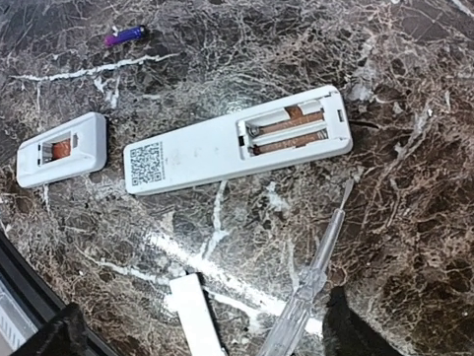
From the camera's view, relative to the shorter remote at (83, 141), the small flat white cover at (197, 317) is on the right.
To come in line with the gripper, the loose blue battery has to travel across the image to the right.
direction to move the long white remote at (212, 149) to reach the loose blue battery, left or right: left
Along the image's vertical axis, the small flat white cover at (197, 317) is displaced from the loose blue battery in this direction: down.
